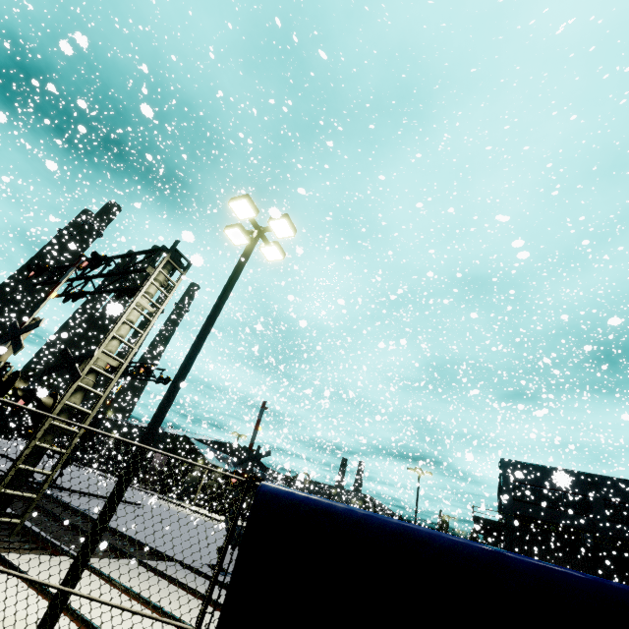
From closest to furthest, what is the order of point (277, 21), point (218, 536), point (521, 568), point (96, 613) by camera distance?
point (521, 568) → point (277, 21) → point (96, 613) → point (218, 536)

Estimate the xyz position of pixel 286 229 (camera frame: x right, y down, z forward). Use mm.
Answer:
(-847, -2570, 9508)

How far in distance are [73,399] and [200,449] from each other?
143 ft

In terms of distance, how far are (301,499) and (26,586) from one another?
7543 millimetres

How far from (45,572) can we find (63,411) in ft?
13.3

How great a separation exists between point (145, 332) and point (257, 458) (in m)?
9.53

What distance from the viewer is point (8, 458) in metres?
29.7

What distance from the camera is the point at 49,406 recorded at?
6.91 m

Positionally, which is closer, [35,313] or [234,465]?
[35,313]

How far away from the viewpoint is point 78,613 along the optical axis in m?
6.07

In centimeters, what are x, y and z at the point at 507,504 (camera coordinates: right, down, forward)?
(2168, 2135, 3531)

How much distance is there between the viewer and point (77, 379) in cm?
734

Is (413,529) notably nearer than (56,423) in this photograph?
Yes

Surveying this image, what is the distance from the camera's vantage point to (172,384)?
7137 mm

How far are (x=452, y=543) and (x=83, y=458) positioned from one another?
69749 mm

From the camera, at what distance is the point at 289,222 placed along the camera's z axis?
9336 millimetres

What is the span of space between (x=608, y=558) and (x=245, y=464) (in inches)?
1501

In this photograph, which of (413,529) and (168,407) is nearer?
(413,529)

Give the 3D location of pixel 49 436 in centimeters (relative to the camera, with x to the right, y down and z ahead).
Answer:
(-620, 287, 737)

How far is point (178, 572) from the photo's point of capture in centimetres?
1128

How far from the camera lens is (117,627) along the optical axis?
6336mm

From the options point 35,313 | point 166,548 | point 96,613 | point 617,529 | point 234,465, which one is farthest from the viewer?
point 234,465

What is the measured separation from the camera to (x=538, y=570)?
2.82 m
